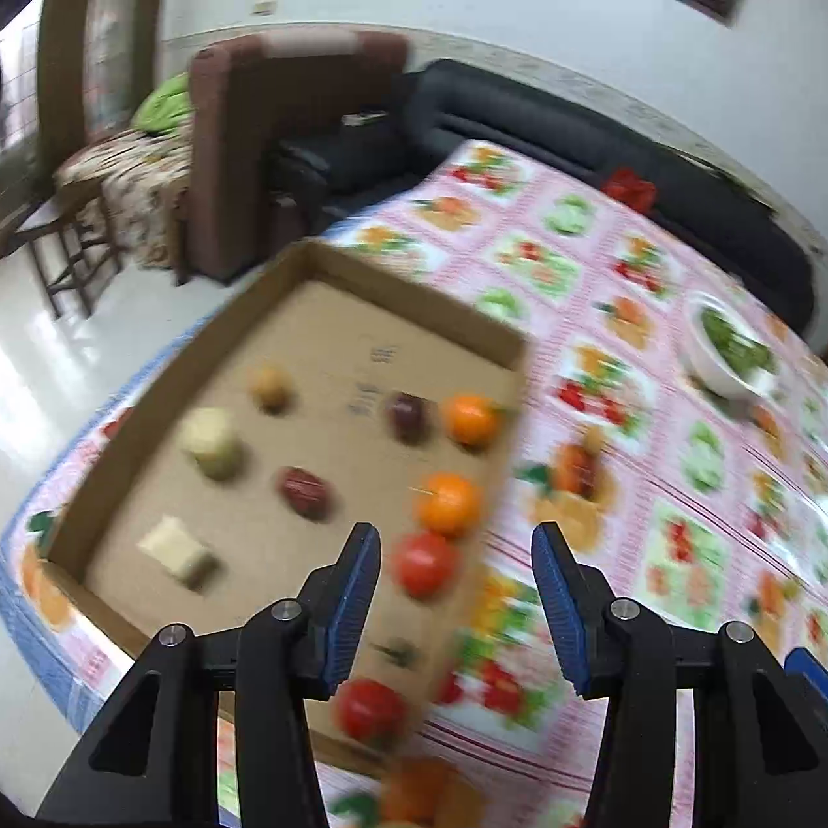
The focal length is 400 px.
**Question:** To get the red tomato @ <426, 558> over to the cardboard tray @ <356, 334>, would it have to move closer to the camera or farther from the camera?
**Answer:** farther

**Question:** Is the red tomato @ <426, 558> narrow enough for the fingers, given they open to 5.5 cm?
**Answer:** yes

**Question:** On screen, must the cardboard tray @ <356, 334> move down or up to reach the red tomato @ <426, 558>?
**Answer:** down

